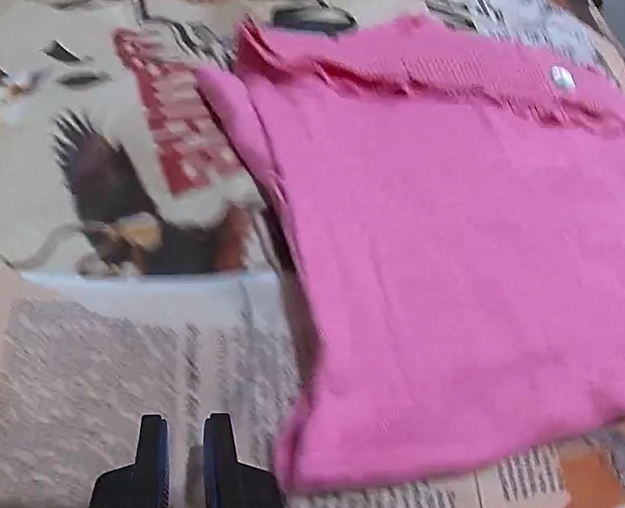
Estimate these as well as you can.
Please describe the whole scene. A pink garment with a ribbed, ruffled edge lies on a surface printed like newspaper pages, with blocks of text and pictures including a dark bird-like shape. The two black fingers of a gripper show at the bottom of the view.
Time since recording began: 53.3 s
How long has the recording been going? 53.3 seconds
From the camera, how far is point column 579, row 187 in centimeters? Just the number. 22.5
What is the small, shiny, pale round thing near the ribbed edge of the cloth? It looks like a button or snap on the garment.
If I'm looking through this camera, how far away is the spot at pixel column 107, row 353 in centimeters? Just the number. 15.3
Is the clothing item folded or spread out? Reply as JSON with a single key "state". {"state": "folded"}
